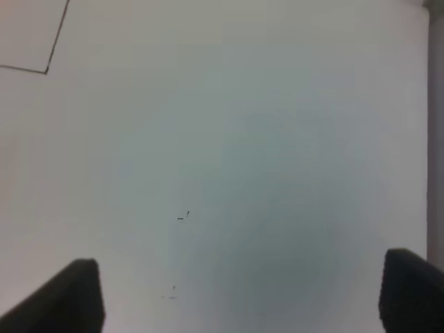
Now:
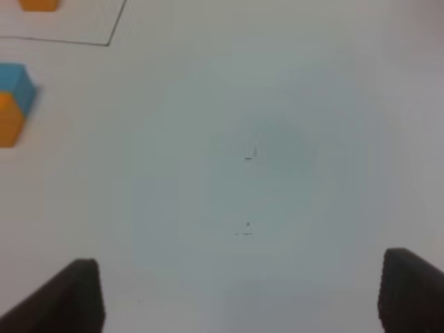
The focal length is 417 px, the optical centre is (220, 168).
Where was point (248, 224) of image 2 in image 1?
[174, 289]
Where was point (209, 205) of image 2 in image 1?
[141, 270]
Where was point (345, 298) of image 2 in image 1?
out of view
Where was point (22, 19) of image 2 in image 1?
out of view
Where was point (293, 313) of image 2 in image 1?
out of view
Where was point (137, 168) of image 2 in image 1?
[75, 230]
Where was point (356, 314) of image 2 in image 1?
out of view
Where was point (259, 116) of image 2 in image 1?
[195, 171]
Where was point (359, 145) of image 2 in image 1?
[282, 206]
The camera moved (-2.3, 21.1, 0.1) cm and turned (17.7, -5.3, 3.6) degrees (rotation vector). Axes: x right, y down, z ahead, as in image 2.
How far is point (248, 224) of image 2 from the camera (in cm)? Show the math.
Same point in image 1: (174, 289)
Lens distortion: small
Corrected for the turn = (174, 289) rotated by (-17.7, 5.3, -3.6) degrees = (222, 449)
Parallax in y = 449 - 224 = 225 px
Pixels from centre = 449 - 168 = 281 px
Depth = (focal length × move down - pixels from centre × move ahead) / parallax = (417 × 21.1 - 281 × 0.1) / 225 = (8798.7 - 28.1) / 225 = 8770.6 / 225 = 39.0 cm
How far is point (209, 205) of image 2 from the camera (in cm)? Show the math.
Same point in image 1: (141, 270)
Lens distortion: small
Corrected for the turn = (141, 270) rotated by (-17.7, 5.3, -3.6) degrees = (184, 425)
Parallax in y = 425 - 205 = 220 px
Pixels from centre = 425 - 168 = 257 px
Depth = (focal length × move down - pixels from centre × move ahead) / parallax = (417 × 21.1 - 257 × 0.1) / 220 = (8798.7 - 25.7) / 220 = 8773 / 220 = 39.9 cm
